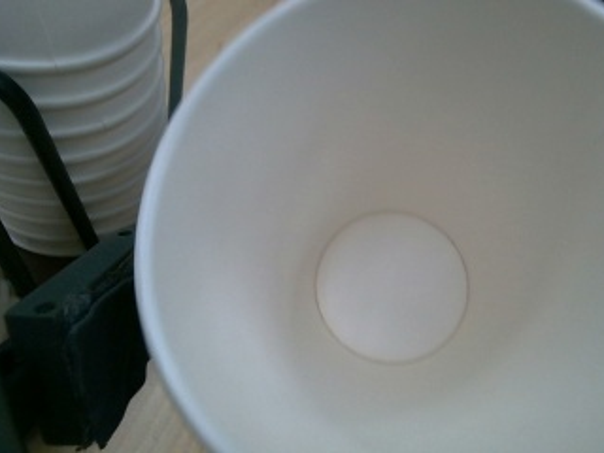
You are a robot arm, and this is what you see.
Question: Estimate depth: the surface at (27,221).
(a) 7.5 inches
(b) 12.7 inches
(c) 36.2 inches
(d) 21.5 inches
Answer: (a) 7.5 inches

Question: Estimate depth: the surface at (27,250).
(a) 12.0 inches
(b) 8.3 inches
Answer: (b) 8.3 inches

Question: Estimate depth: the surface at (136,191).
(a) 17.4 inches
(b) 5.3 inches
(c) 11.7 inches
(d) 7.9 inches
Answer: (d) 7.9 inches

